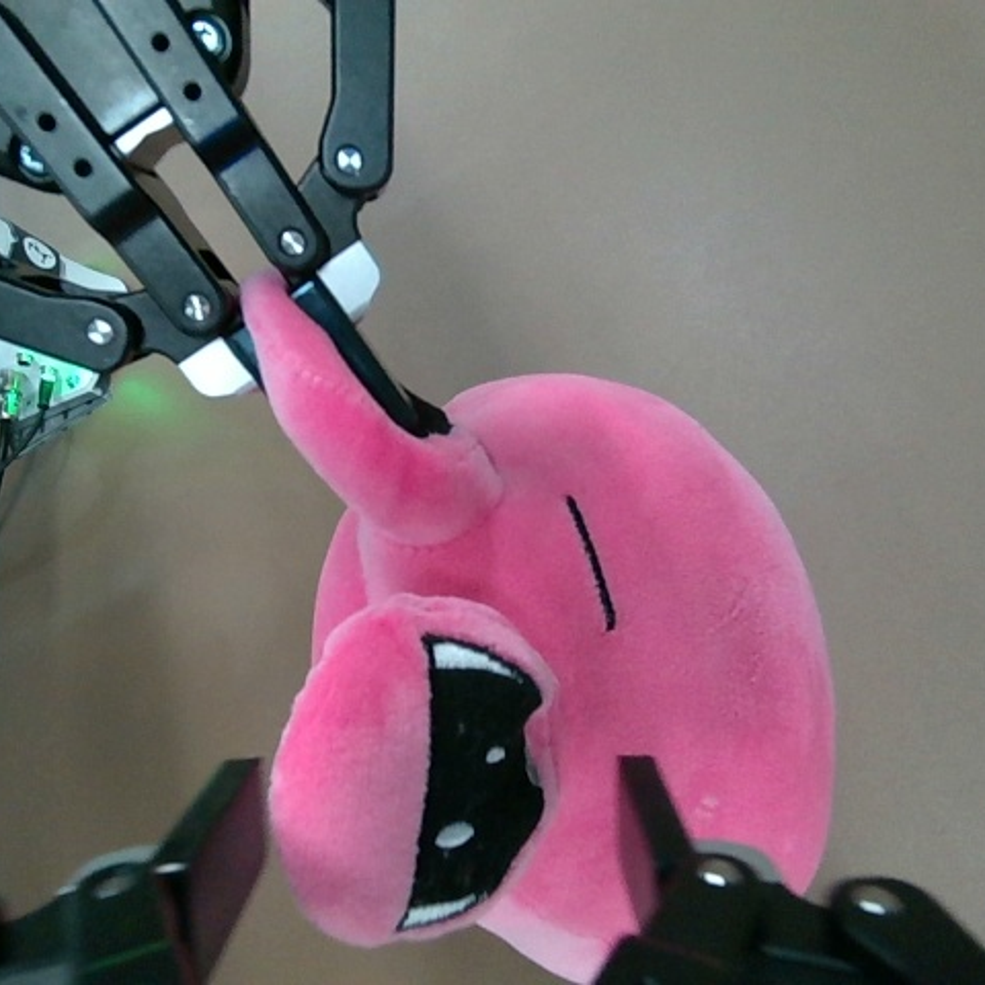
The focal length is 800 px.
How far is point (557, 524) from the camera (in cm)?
18.7
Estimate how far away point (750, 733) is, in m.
0.185
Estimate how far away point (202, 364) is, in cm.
17.5
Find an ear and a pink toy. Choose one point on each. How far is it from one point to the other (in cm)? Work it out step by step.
Ear: at (425, 491), depth ~ 16.9 cm
Pink toy: at (565, 589), depth ~ 18.4 cm
Difference across the image ~ 3.8 cm
Depth difference = 18.4 - 16.9 = 1.5 cm
Distance = sqrt(difference across the image**2 + depth difference**2) = sqrt(3.8**2 + 1.5**2) = 4.1 cm
